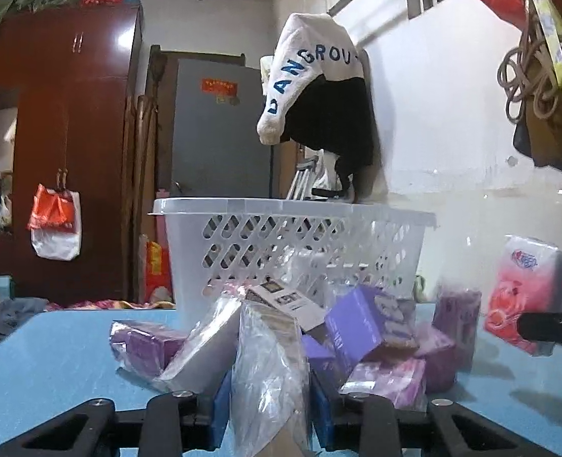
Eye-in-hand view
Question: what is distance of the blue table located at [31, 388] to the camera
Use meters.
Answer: 0.201 meters

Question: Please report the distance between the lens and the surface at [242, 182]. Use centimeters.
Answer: 280.5 centimeters

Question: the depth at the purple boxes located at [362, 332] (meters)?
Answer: 0.207 meters

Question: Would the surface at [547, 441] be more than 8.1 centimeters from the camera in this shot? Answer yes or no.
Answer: yes

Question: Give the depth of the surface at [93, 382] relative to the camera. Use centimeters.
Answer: 22.5 centimeters

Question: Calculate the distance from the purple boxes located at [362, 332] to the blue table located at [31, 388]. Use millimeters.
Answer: 224 millimeters

